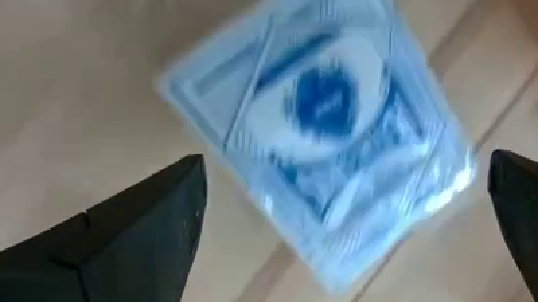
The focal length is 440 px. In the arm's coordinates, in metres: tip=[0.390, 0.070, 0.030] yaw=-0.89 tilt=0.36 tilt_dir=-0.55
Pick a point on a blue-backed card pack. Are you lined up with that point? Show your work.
Blue-backed card pack: at (319, 153)
Going straight down, the gripper lands at: (349, 171)
Error right in the image ≈ -0.008 m
Error up in the image ≈ 0.005 m
Image right, in the arm's axes = (cos(yaw), sin(yaw)) = (cos(-0.89), sin(-0.89)) = (0.629, -0.777)
Image up, in the arm's axes = (-sin(yaw), cos(yaw)) = (0.777, 0.629)
Move = error right × image right + error up × image up = -0.008 × (0.629, -0.777) + 0.005 × (0.777, 0.629) = (-0.001, 0.009) m
New position = tip + move = (0.390, 0.070) + (-0.001, 0.009) = (0.389, 0.079) m
Length of the move = √((-0.001)² + 0.009²) = 0.009 m
Lined up (within 0.02 m)? 0.009 < 0.02, so yes
